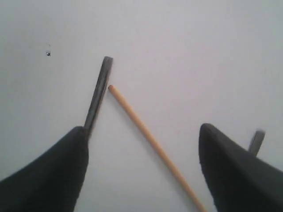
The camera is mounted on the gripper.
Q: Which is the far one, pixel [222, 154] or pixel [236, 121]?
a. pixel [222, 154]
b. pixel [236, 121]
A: b. pixel [236, 121]
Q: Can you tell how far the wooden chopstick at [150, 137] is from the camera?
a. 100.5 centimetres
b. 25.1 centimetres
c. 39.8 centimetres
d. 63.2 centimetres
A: b. 25.1 centimetres
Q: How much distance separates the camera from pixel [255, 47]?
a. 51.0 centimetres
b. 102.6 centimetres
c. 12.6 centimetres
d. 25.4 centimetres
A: d. 25.4 centimetres
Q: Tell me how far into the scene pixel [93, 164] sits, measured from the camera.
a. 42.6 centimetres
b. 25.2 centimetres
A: b. 25.2 centimetres
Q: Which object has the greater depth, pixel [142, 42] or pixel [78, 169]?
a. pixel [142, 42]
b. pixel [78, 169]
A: a. pixel [142, 42]
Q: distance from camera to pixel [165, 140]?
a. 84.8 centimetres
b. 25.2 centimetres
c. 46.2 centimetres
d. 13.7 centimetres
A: b. 25.2 centimetres
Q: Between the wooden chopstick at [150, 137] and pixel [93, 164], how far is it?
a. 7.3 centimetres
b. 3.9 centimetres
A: a. 7.3 centimetres
